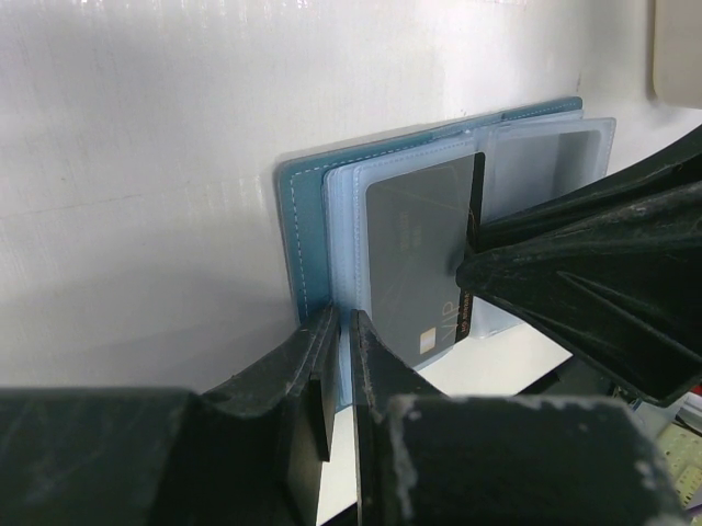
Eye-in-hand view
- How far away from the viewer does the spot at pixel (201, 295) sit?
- ~12.3 centimeters.
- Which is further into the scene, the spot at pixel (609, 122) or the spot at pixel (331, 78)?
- The spot at pixel (609, 122).
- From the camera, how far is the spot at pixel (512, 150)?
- ~17.0 centimeters.
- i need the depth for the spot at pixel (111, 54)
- ~9.1 centimeters.
